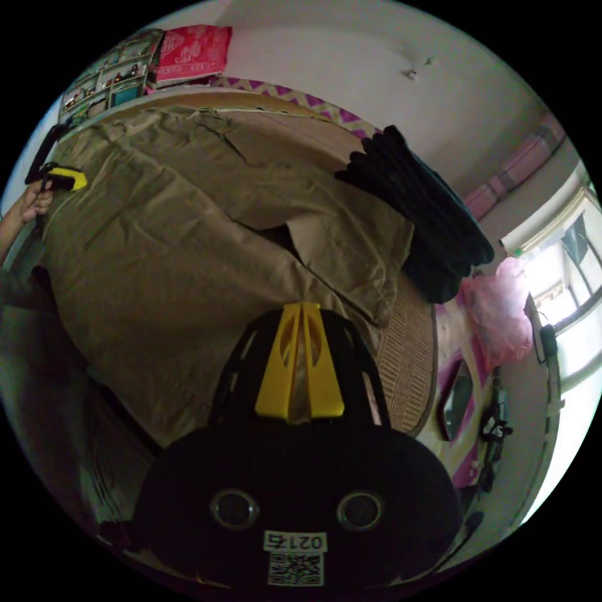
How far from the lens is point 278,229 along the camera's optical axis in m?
0.24

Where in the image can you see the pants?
(163,232)

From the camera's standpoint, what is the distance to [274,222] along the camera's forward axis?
24.7 cm

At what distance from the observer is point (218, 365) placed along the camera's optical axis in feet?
0.47

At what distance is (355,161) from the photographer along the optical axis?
1.095 ft

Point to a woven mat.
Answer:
(408, 370)

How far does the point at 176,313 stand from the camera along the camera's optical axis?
14.4 cm

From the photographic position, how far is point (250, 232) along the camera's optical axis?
0.22m

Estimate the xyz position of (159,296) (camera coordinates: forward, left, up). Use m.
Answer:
(0.140, 0.141, 0.009)

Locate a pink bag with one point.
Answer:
(498, 307)

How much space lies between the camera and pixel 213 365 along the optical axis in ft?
0.46

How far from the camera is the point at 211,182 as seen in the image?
225 millimetres

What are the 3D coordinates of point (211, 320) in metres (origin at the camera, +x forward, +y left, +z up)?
(0.157, 0.089, -0.014)
